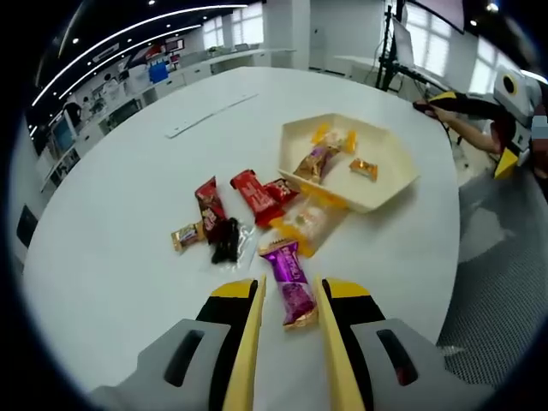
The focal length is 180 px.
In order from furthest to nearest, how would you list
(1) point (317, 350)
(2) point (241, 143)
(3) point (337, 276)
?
(2) point (241, 143) > (3) point (337, 276) > (1) point (317, 350)

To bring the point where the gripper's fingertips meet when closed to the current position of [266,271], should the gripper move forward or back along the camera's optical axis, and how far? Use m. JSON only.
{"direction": "forward", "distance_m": 0.042}

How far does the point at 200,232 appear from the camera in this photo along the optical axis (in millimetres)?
186

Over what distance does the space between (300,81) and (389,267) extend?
68.6 cm

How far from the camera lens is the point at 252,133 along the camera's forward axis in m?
0.325

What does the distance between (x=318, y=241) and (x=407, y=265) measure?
0.108 metres

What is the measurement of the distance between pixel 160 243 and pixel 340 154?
0.942 feet

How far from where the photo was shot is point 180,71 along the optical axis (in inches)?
64.29

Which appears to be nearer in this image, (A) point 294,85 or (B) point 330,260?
(B) point 330,260

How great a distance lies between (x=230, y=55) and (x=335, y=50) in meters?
2.515

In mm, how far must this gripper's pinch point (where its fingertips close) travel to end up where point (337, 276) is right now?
67

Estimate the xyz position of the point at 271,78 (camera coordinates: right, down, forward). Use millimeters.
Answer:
(-70, -530, 635)

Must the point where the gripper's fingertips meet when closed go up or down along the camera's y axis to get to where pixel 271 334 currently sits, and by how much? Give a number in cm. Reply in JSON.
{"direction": "down", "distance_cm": 6.4}

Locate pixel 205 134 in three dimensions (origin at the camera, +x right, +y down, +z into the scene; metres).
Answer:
(-0.173, -0.147, 0.336)

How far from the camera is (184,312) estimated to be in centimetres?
13.4

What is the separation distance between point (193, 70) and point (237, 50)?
2503mm

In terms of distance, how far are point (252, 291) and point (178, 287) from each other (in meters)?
0.121

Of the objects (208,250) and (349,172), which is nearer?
(208,250)

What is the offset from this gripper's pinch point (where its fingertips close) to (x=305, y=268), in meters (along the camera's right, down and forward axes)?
(0.020, 0.013, 0.044)

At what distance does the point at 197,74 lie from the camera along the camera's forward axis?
5.409ft

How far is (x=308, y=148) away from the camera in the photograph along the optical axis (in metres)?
0.277

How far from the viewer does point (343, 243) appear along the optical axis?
0.183m

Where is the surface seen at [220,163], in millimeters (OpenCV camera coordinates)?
(-107, -64, 270)

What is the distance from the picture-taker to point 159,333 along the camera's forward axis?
0.372 feet

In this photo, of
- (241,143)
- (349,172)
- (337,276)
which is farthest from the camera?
(241,143)

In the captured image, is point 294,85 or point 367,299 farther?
point 294,85

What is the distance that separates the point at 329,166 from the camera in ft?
0.826
